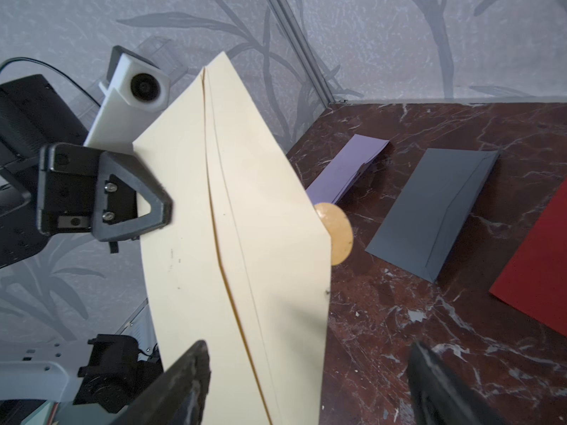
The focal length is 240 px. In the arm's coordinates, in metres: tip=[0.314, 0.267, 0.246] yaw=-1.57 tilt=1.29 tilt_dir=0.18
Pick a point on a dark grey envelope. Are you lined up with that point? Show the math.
Dark grey envelope: pixel (438, 213)
Spot straight below the gripper: (327, 361)
Gap right in the image ≈ 0.088 m
Gap up in the image ≈ 0.224 m
Image right, in the arm's axes = (cos(yaw), sin(yaw)) = (cos(-1.57), sin(-1.57)) = (0.001, -1.000)
Image up, in the arm's axes = (-sin(yaw), cos(yaw)) = (1.000, 0.001)
Move = gap right * image right + gap up * image up = 0.088 * (0.001, -1.000) + 0.224 * (1.000, 0.001) = (0.224, -0.088) m
Goal = tip + move = (0.314, 0.267) + (0.224, -0.088) = (0.538, 0.179) m
Distance to move = sqrt(0.224^2 + (-0.088)^2) = 0.241 m
Lined up (within 0.02 m)? 0.241 >= 0.02, so no
